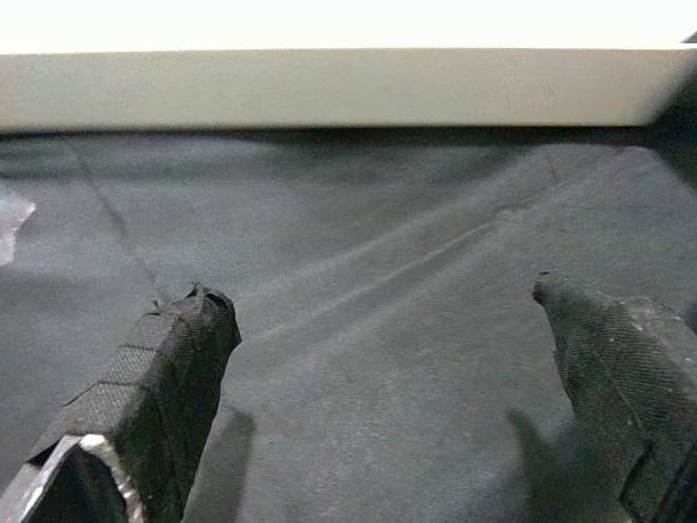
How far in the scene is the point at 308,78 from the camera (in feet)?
0.609

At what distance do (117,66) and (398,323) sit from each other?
0.138 m

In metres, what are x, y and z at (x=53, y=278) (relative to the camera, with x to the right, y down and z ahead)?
(-0.112, 0.007, 0.188)

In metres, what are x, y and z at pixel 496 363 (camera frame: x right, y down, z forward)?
(0.051, 0.035, 0.168)

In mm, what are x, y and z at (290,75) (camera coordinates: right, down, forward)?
(-22, -70, 184)

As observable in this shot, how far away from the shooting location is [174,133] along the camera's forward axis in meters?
0.202

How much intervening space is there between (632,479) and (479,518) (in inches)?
3.12

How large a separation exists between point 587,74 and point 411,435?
0.154 metres

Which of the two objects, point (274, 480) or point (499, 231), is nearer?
point (274, 480)

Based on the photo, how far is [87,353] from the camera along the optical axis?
0.557 feet

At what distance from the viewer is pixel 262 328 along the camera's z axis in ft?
0.589

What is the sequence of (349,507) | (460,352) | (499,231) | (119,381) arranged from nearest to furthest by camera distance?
1. (119,381)
2. (349,507)
3. (460,352)
4. (499,231)

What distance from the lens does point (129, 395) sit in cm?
6.5

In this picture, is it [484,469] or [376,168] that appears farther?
[376,168]

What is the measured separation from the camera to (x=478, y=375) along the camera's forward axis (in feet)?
0.544

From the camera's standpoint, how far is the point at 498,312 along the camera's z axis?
180 millimetres

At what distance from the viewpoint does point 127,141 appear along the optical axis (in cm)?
20.4

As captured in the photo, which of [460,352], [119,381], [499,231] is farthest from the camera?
[499,231]

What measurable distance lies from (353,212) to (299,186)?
0.085ft

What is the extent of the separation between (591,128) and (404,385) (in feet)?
0.454

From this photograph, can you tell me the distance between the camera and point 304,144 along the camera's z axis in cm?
20.8

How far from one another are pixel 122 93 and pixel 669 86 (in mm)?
210

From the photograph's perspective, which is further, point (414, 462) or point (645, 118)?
point (645, 118)
